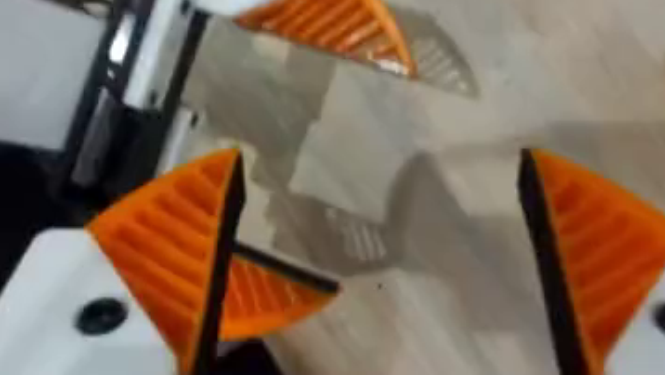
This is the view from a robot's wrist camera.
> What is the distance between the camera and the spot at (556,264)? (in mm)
145
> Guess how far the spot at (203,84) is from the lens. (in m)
0.478
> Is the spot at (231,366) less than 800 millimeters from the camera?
yes
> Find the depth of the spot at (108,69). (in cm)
26.9
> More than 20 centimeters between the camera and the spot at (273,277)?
yes
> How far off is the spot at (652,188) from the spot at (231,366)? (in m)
0.298
